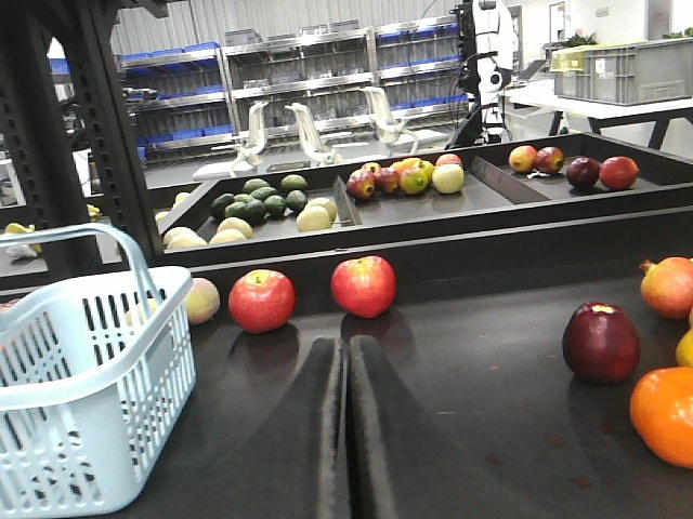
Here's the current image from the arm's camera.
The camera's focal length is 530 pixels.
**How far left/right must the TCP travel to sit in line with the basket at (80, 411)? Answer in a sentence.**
To be in line with the basket at (80, 411), the fingertips should slide 21.5 centimetres to the left.

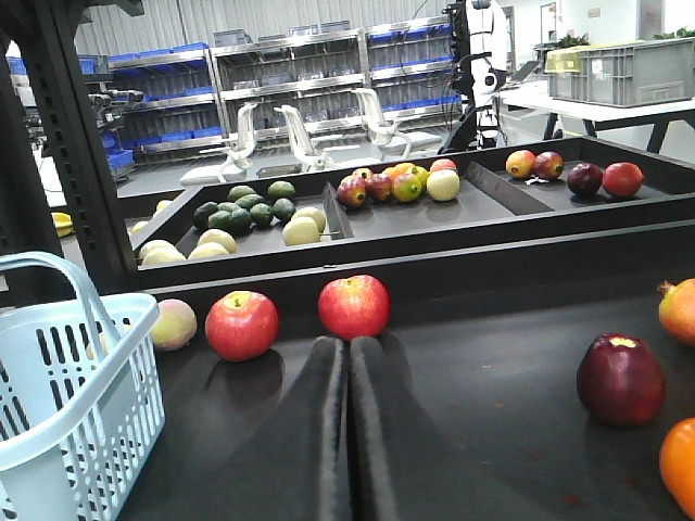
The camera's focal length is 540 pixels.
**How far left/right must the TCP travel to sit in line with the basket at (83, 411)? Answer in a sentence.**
To be in line with the basket at (83, 411), the fingertips should slide 19.4 centimetres to the left.

